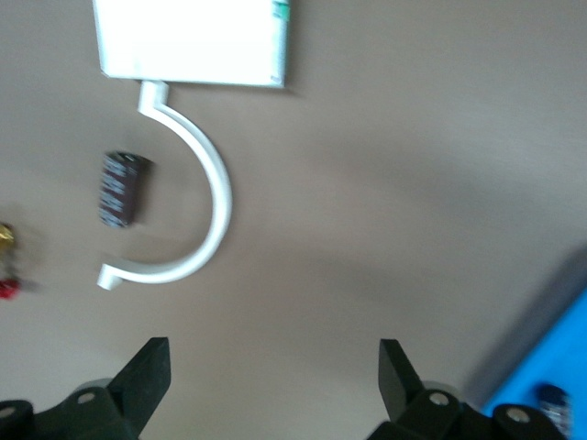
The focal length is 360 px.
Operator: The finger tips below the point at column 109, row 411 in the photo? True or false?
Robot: false
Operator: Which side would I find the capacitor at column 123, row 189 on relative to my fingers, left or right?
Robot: left
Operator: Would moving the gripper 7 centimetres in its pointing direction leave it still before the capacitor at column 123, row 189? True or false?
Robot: true
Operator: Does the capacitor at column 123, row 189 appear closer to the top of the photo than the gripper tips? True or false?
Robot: true
